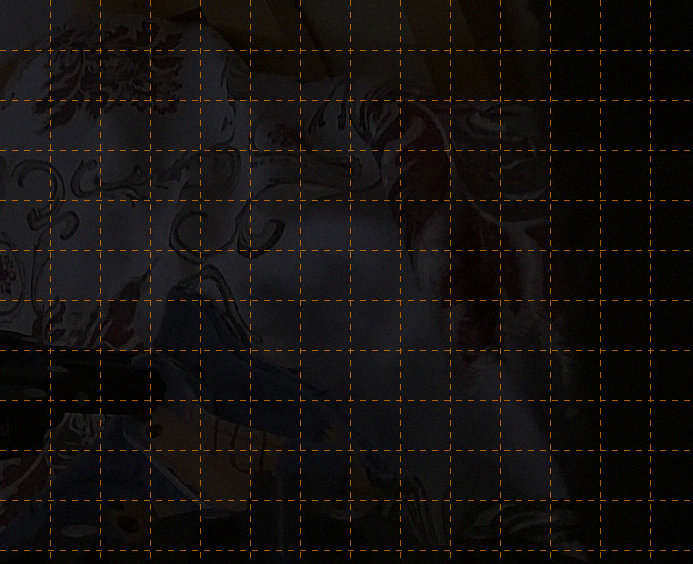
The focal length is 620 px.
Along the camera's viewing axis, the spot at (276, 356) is 21.2 centimetres out.
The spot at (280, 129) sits 32.2 centimetres from the camera.
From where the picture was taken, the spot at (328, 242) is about 20.2 centimetres away.
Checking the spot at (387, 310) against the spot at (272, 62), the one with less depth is the spot at (387, 310).
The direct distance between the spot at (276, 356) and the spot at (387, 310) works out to 5.6 centimetres.
